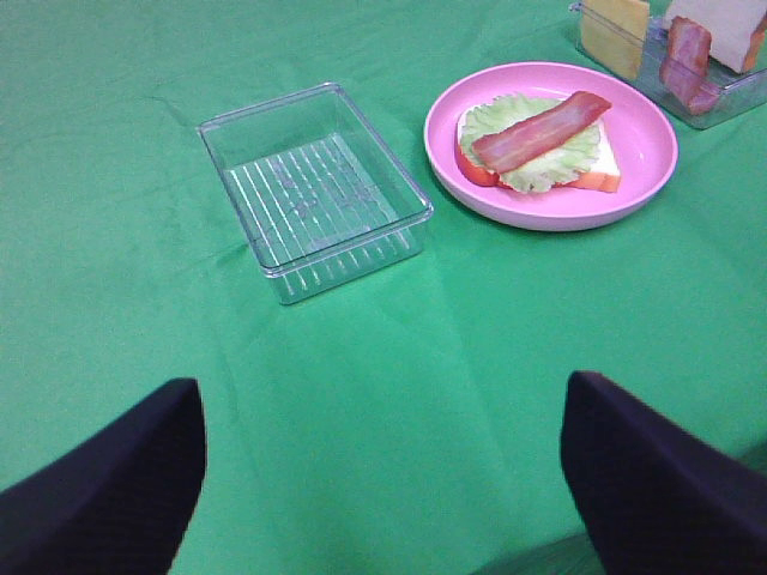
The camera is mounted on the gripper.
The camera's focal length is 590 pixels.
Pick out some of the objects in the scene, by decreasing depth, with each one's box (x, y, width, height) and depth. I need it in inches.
yellow cheese slice: [581, 0, 69, 80]; 23.2 in
clear plastic container: [569, 1, 198, 128]; 21.1 in
bacon strip: [660, 16, 59, 99]; 20.9 in
pink plate: [424, 61, 254, 170]; 20.6 in
clear plastic container: [198, 83, 235, 221]; 20.1 in
bacon strip: [472, 91, 139, 83]; 19.6 in
green lettuce leaf: [459, 95, 141, 98]; 19.4 in
white bread slice: [455, 108, 166, 85]; 19.3 in

